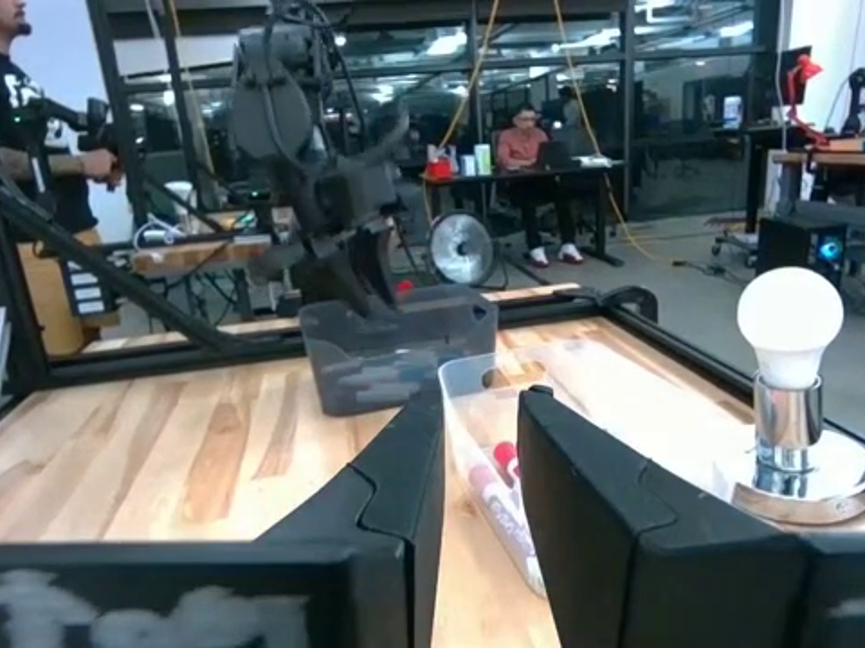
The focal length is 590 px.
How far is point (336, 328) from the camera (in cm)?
54.9
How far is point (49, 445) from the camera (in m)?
0.56
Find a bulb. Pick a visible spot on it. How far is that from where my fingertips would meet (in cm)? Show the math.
Where the fingertips would meet: at (492, 419), depth ≈ 10.9 cm
Bulb: at (788, 303), depth ≈ 35.7 cm
Forward = object depth − fingertip depth = 35.7 − 10.9 = 24.8 cm
Right of the fingertips ≈ 20.6 cm
Down from the fingertips ≈ -2.8 cm
Straight-line distance = √(forward² + right² + down²) = √(24.8² + 20.6² + (-2.8)²) = 32.4 cm
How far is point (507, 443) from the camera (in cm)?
46.8
